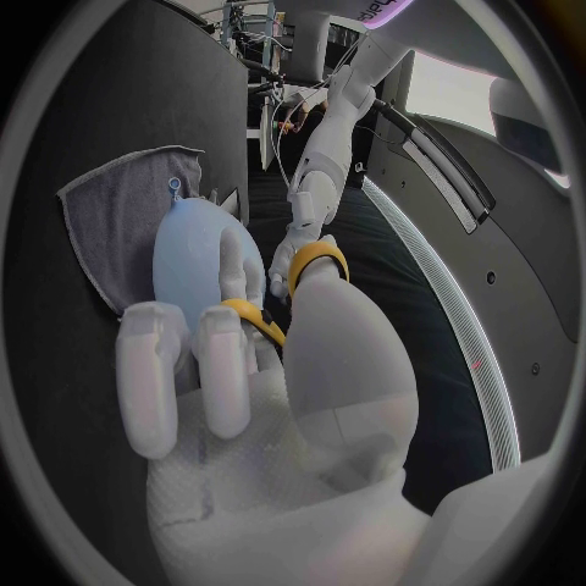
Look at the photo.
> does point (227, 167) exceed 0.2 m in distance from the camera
yes
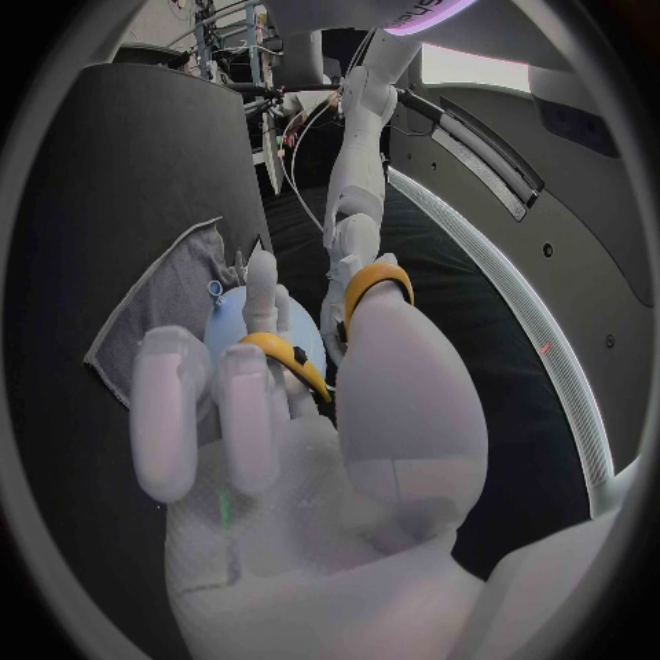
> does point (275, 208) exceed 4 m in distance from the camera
no
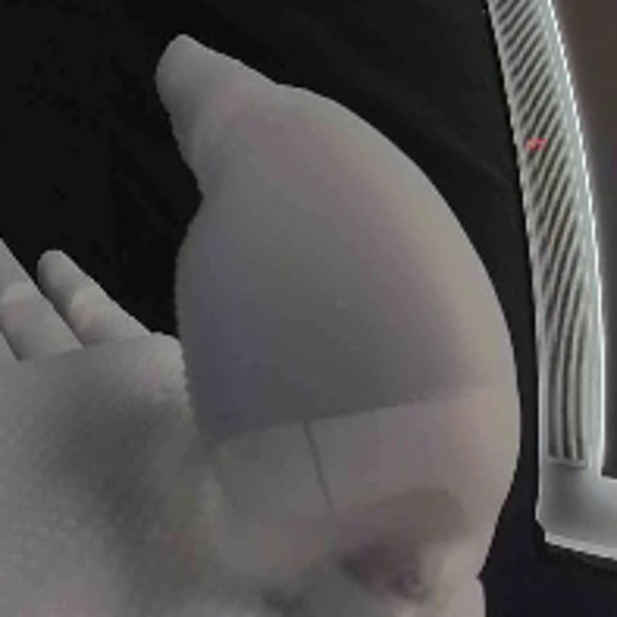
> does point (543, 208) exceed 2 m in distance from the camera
no
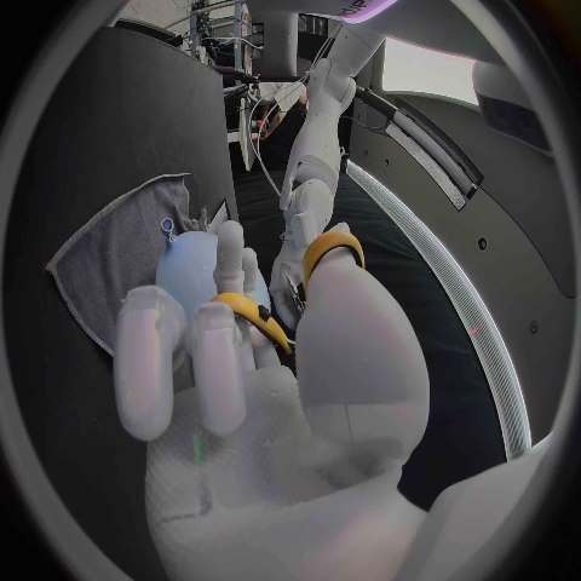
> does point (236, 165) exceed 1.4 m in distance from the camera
yes
